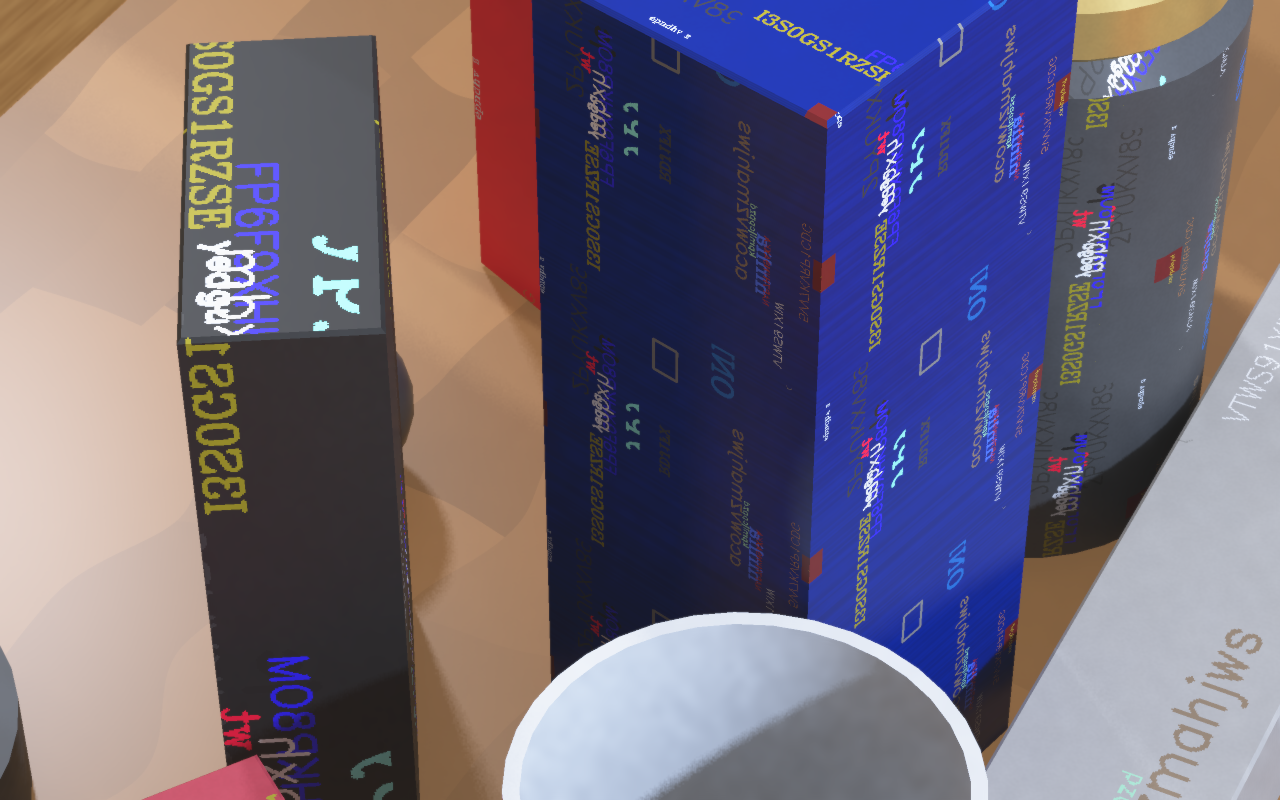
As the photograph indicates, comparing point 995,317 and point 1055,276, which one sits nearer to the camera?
point 995,317

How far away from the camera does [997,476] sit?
0.696m

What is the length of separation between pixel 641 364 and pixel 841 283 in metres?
0.056

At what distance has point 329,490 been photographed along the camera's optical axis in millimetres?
644

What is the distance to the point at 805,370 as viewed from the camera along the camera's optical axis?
0.621m

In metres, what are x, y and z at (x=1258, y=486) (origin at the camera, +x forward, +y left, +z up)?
(0.759, -0.130, -0.018)

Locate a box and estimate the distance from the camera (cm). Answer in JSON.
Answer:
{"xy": [297, 414], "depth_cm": 63.1}

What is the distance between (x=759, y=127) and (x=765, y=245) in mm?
24

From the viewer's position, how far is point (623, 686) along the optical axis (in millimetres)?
657

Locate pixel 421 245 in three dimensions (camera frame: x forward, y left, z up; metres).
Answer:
(0.877, 0.053, 0.038)

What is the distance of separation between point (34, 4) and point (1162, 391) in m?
1.553

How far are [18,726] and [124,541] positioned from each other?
0.264 feet

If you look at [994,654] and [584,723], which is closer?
[584,723]

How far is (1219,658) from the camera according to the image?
722 millimetres

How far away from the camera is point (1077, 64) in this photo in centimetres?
70.4

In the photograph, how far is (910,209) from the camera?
61.9 centimetres

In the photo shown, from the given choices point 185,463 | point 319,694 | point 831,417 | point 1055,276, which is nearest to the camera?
point 831,417

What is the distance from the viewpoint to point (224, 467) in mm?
639
